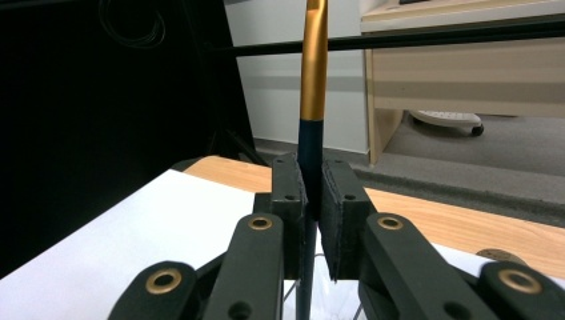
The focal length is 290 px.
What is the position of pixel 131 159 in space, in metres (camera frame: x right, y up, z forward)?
(-0.656, 0.002, 1.258)

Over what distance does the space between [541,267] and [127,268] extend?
0.47 meters

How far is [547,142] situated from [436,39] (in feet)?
3.56

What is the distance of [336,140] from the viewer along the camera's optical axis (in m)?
1.55

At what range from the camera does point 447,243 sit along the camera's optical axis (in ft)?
1.10

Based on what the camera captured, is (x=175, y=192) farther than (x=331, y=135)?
No

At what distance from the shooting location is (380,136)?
1531 millimetres

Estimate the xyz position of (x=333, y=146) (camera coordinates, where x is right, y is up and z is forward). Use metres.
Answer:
(0.281, 0.074, 1.570)

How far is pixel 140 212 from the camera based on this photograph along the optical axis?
0.47 meters

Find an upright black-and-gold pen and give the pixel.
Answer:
(312, 94)

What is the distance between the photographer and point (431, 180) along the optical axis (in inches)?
52.29

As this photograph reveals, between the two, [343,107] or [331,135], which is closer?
[343,107]

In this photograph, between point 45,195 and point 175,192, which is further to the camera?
point 45,195

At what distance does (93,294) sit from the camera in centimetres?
34.4

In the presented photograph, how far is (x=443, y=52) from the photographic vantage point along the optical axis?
3.630ft

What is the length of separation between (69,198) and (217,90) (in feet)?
2.56

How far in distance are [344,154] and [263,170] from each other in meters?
1.08

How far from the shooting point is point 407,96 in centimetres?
126.9
